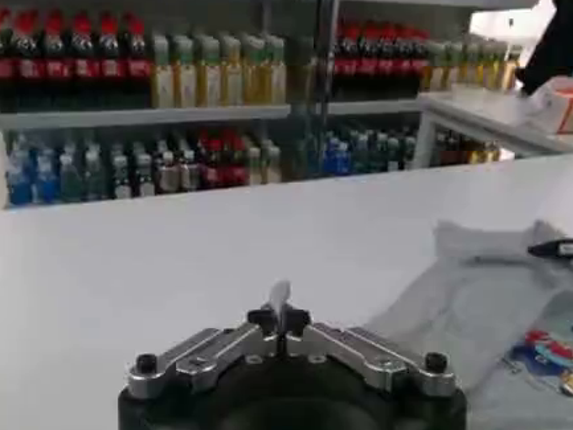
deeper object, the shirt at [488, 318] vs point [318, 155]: point [318, 155]
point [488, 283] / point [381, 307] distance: 0.130 m
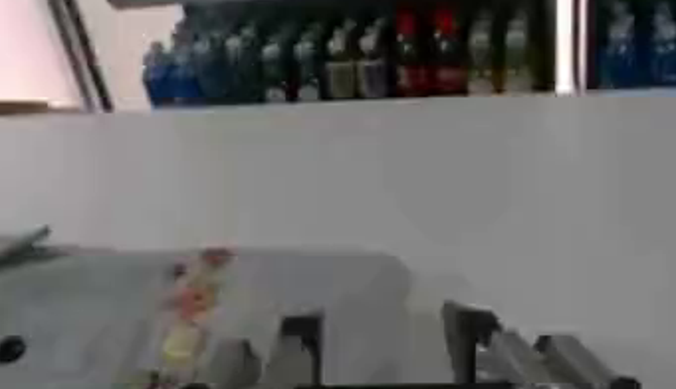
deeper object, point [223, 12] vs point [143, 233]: point [223, 12]
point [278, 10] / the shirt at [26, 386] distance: 1.319 m
